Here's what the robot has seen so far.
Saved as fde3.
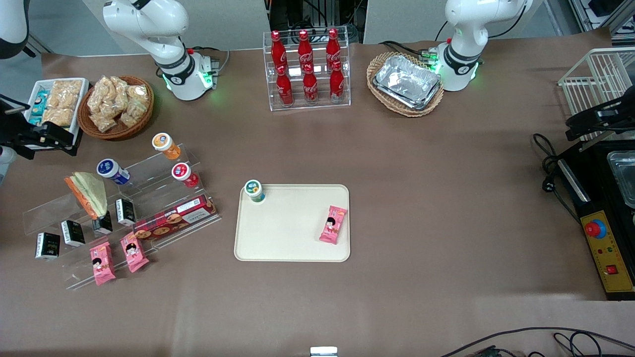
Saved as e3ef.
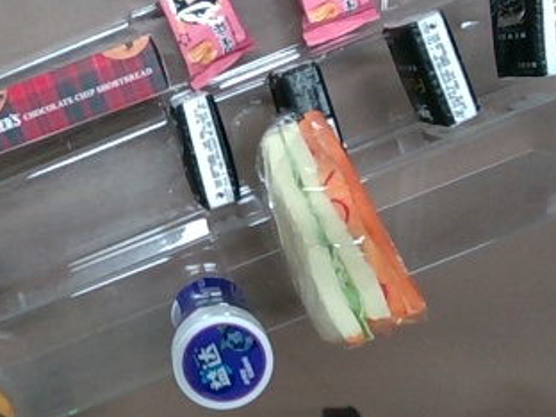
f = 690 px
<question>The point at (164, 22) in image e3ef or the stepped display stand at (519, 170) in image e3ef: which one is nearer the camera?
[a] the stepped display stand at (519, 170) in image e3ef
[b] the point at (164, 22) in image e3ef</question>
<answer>[b]</answer>
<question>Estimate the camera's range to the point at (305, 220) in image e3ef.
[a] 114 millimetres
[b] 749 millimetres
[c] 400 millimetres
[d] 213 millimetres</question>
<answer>[c]</answer>
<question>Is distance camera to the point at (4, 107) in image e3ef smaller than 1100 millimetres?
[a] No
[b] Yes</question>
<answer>[b]</answer>
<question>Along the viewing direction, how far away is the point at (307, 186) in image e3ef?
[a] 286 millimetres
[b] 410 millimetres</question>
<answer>[b]</answer>
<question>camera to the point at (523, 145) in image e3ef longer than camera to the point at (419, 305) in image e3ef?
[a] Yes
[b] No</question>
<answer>[a]</answer>
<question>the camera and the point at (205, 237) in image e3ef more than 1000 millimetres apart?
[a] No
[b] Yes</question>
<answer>[a]</answer>
